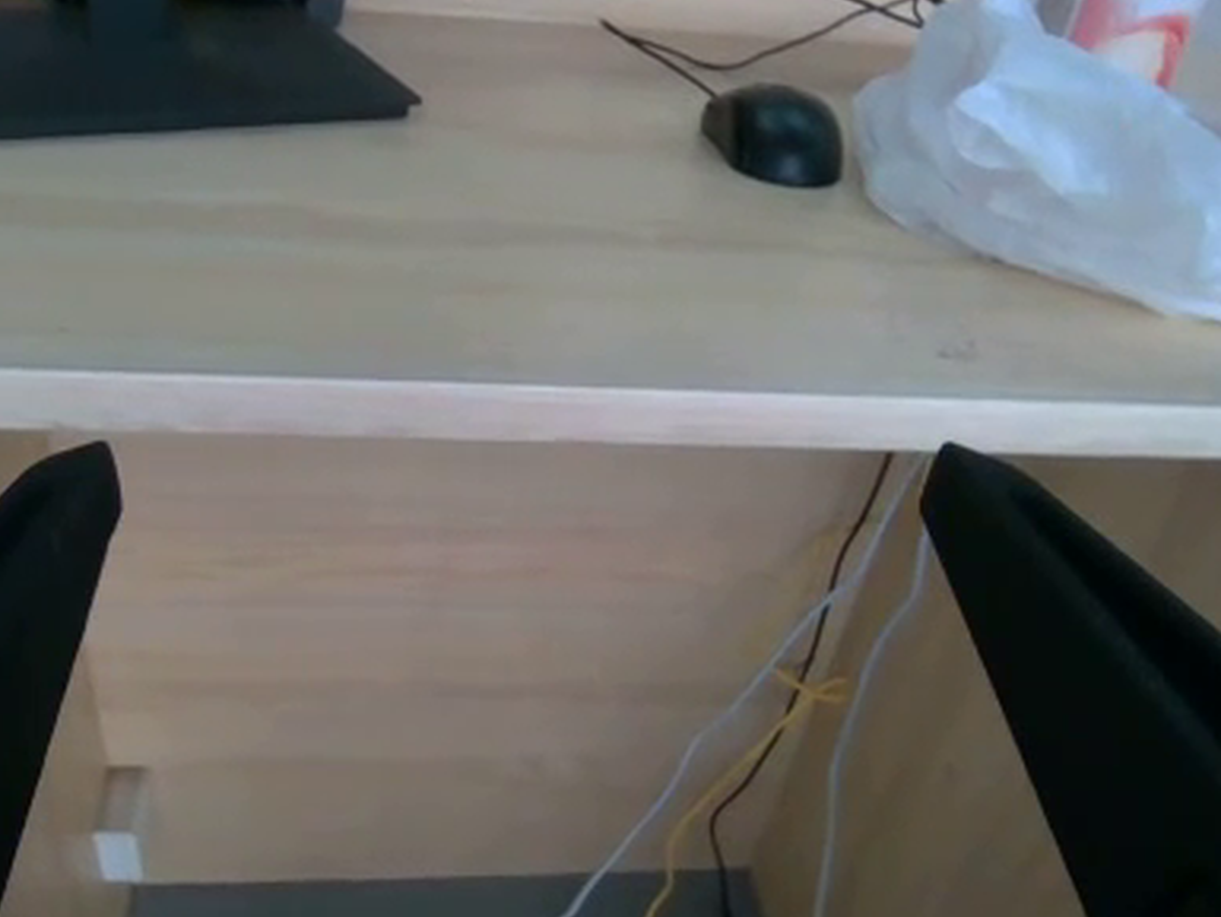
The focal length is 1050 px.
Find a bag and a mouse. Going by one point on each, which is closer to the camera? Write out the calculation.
Bag: pixel (1041, 160), depth ≈ 33.3 cm
Mouse: pixel (765, 122), depth ≈ 45.9 cm
Depths: 33.3 < 45.9
Closer to the camera: bag
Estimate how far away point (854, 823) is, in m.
0.99
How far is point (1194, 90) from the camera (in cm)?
47.0
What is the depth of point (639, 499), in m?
0.90
